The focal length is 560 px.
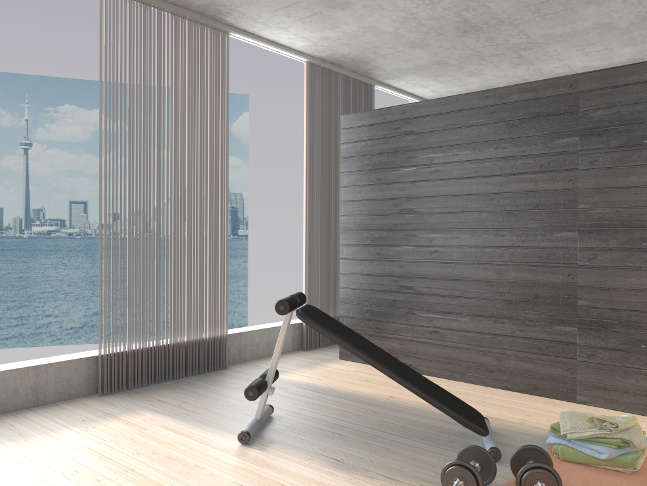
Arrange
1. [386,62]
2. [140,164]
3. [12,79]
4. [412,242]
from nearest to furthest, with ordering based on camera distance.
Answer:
1. [140,164]
2. [412,242]
3. [386,62]
4. [12,79]

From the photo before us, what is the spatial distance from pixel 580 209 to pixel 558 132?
0.53 metres

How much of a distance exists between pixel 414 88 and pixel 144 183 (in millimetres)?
3549

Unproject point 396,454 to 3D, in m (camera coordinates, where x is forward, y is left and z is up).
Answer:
(2.77, -0.36, -1.04)

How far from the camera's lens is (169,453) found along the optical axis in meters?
2.77

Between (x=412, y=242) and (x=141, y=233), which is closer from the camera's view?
(x=141, y=233)

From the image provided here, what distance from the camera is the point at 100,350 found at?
3.74m

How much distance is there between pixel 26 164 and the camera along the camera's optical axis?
99.0 ft

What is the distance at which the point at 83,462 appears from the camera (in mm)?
2648

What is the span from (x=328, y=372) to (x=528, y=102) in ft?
8.18

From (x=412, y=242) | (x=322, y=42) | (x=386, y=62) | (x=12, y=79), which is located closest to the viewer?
(x=412, y=242)

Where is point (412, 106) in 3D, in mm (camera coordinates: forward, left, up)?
(4450, -705, 1081)

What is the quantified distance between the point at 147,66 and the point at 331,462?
294cm

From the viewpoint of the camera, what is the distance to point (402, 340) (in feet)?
14.8

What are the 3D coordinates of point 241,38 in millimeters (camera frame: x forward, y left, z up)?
(4698, 691, 1709)

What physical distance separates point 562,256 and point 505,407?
105cm

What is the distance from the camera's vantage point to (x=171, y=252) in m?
4.15

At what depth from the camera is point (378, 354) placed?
298cm

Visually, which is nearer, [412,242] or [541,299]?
[541,299]

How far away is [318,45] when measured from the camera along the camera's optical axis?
16.3ft

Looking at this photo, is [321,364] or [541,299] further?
[321,364]

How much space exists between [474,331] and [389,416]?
3.64ft

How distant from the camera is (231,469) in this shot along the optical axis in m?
2.58
